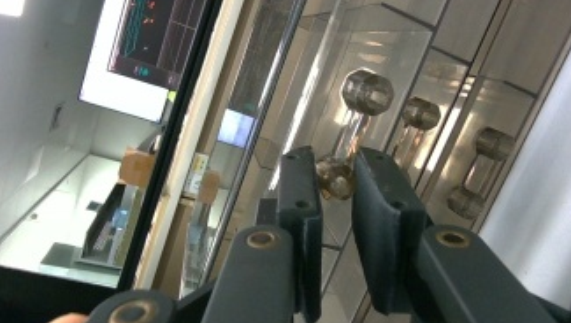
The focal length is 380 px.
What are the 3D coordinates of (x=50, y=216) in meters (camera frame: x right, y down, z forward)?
(-1.973, 0.464, 3.263)

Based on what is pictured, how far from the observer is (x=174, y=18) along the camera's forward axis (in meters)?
1.92

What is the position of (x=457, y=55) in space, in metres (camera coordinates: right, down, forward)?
(0.052, -0.032, 0.113)

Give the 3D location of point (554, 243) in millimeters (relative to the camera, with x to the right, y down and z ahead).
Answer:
(95, 29, 130)

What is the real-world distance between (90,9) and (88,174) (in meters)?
1.32

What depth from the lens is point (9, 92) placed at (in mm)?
2770

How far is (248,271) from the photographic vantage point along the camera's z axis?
6.3 cm

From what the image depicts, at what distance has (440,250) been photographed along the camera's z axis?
6.6 cm

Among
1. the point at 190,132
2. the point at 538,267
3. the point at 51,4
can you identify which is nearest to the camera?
the point at 538,267

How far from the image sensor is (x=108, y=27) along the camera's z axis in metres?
2.96

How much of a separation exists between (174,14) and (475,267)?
2.08m

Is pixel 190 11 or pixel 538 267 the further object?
pixel 190 11

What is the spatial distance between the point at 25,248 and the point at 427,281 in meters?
3.90

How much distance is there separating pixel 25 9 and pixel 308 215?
130.95 inches

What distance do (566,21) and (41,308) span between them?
1334mm

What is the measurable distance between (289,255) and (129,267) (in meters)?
1.16

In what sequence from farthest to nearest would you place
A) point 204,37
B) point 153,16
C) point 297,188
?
point 153,16
point 204,37
point 297,188

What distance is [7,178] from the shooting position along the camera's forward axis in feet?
9.98

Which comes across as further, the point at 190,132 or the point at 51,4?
the point at 51,4

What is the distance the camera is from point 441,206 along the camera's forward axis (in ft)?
0.48

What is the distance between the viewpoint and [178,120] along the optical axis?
104.8cm

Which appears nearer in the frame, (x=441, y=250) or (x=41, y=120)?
(x=441, y=250)

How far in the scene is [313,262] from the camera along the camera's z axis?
0.251ft
